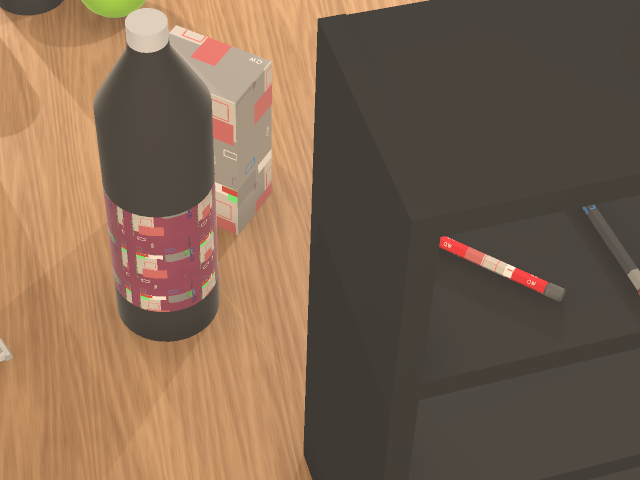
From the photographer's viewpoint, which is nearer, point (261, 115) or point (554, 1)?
point (554, 1)

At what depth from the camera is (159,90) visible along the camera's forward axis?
41.37 inches

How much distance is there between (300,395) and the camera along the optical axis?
47.38 inches

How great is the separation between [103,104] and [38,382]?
26.4 centimetres

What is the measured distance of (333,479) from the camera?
3.496 feet

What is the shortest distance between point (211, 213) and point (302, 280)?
0.154m

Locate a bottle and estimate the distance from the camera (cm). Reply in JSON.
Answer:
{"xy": [159, 185], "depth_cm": 109.5}

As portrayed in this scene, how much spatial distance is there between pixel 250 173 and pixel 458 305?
17.41 inches

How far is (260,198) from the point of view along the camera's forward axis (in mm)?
1334

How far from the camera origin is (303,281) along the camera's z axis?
1.285 m

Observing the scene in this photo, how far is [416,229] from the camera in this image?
0.737 m

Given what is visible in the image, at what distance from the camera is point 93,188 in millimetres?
1353

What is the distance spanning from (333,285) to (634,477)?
349 millimetres

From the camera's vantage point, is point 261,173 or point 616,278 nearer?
point 616,278

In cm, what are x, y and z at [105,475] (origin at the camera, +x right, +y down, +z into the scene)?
(-16.8, 18.4, 114.8)

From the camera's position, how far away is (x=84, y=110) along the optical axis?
55.98 inches

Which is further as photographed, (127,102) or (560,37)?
(127,102)

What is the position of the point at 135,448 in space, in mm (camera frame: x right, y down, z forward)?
(-147, 166, 1165)
